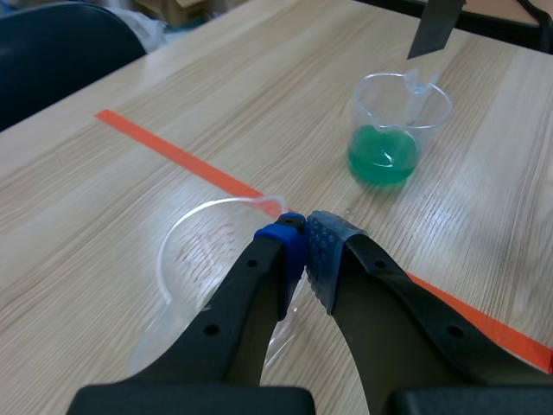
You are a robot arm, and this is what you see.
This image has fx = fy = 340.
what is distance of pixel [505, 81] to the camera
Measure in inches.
About 19.6 inches

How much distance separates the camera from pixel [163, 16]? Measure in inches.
About 82.4 inches

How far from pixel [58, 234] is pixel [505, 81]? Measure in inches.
About 24.1 inches

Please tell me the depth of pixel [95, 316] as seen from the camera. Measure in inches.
About 10.8 inches

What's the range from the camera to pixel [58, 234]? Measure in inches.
About 12.6 inches

